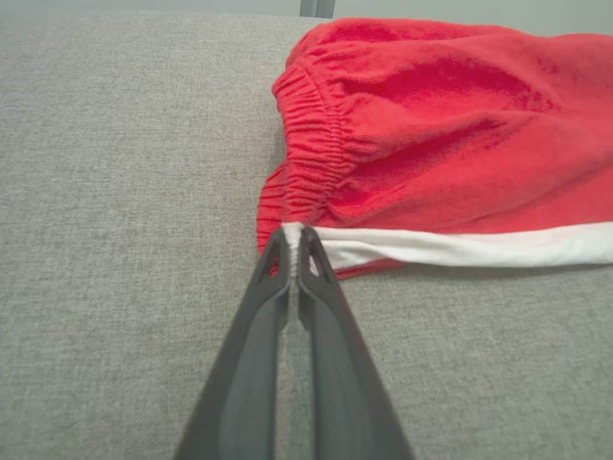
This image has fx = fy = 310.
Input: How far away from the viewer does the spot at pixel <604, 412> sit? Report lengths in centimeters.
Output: Approximately 11.2 cm.
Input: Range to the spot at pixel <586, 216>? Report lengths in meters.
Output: It's 0.152 m away.
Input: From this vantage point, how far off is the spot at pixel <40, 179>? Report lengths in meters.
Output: Looks like 0.127 m.
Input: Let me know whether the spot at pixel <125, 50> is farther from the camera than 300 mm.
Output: No
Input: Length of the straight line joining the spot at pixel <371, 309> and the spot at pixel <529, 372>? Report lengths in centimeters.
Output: I'd say 5.9 cm.
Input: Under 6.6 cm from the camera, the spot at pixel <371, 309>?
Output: No
